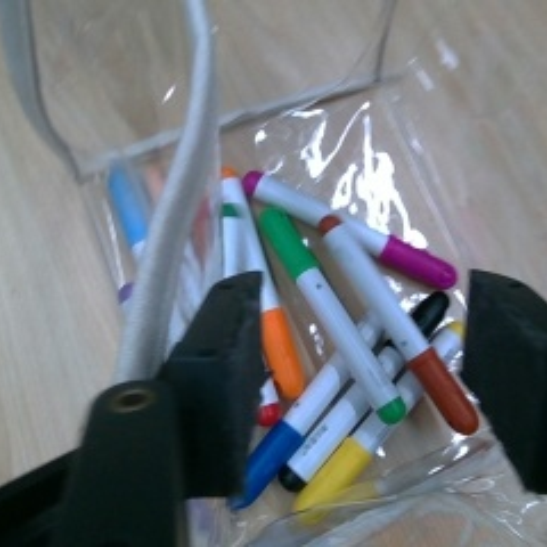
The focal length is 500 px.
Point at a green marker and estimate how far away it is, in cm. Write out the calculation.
Position in the image: (301, 265)
Opposite edges: (273, 207), (403, 416)
Span in the image = √((403 − 273)² + (416 − 207)²) = 246 px
Physical span ≈ 13.3 cm
Depth = focal length × physical span ÷ span in the image = 500 × 13.3 ÷ 246 = 27.0 cm
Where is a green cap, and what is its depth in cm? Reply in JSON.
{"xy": [279, 229], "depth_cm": 27.7}
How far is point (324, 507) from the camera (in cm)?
24.4
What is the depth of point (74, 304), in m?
0.27
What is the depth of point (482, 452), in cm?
26.9
